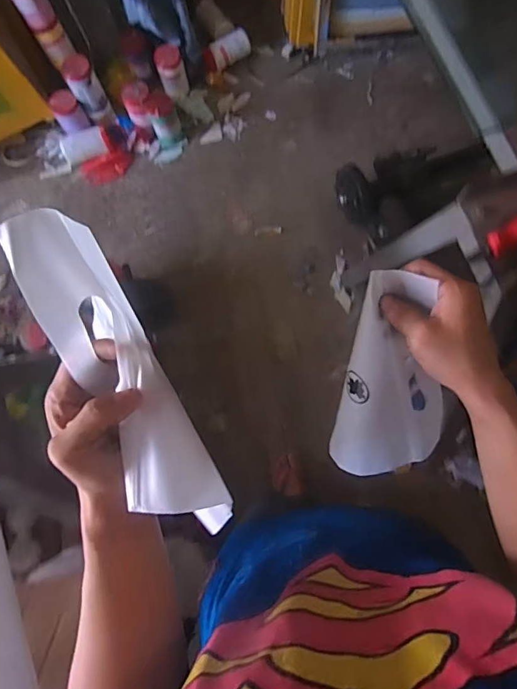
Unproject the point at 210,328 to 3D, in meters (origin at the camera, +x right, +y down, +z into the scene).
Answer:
(-0.148, -0.055, 1.517)

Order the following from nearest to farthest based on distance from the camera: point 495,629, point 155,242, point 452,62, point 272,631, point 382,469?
1. point 495,629
2. point 272,631
3. point 382,469
4. point 452,62
5. point 155,242

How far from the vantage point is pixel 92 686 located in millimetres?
357

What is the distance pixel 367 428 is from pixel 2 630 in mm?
497

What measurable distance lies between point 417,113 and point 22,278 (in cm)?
176.1

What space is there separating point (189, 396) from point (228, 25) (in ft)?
4.504

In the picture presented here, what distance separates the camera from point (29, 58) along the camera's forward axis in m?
1.559

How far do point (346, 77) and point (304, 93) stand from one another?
175 mm

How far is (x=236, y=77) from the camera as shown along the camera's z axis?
176.6 cm

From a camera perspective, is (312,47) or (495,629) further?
(312,47)

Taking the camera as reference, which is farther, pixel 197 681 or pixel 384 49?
pixel 384 49

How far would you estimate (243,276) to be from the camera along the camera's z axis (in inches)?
62.24

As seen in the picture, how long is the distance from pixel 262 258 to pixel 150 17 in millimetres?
867

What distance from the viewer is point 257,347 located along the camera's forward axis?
1.518m

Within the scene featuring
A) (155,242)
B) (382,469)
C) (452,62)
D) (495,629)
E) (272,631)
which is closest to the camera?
(495,629)

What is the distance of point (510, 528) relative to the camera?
397 millimetres

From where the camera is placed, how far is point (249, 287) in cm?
156.9

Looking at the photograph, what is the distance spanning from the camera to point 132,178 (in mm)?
1709

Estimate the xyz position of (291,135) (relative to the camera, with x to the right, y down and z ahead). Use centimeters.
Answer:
(12.5, -77.1, 169.4)

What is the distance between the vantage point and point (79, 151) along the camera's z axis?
67.05 inches

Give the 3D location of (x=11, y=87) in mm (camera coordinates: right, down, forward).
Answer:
(-816, -864, 1599)

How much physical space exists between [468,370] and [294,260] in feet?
4.143
